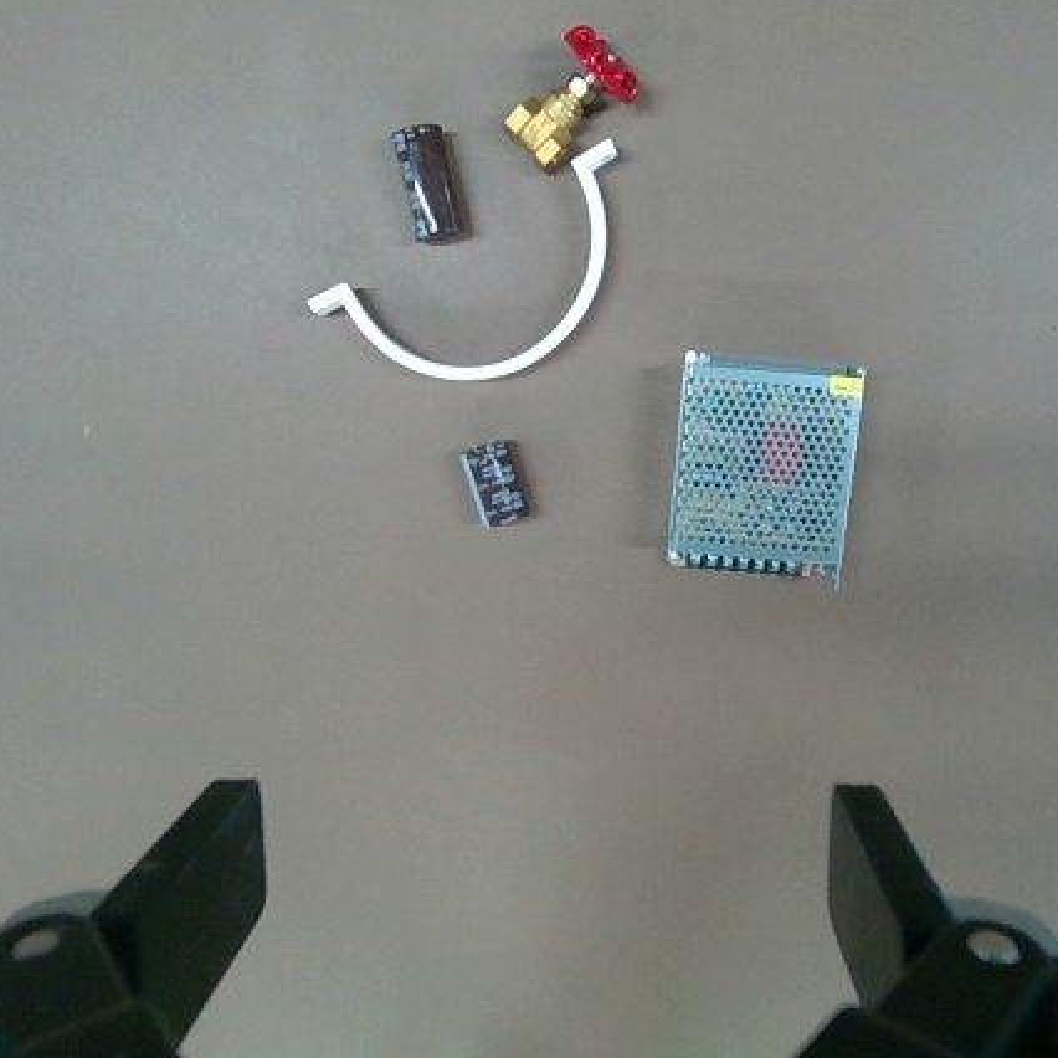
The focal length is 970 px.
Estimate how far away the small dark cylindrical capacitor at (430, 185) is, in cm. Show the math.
Real span: about 6.6 cm
Endpoints: (416, 124), (444, 243)
Apparent span = sqrt((444 - 416)^2 + (243 - 124)^2) = 122 px
Distance from the camera = focal length * real span / apparent span = 970 * 6.6 / 122 = 52.5 cm
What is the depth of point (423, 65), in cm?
55.6
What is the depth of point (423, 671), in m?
0.615
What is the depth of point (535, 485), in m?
0.594
